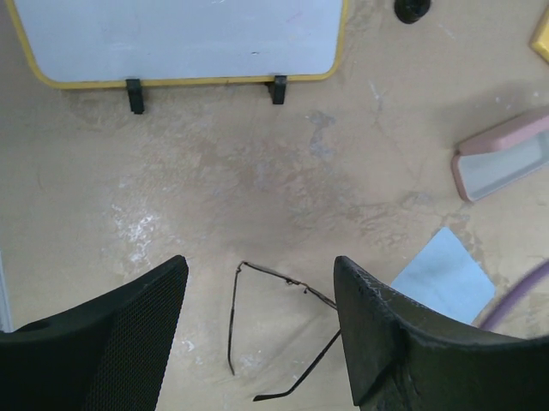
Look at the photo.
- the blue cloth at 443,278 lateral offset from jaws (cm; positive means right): +23.8
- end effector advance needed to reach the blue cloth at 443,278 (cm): 15.5
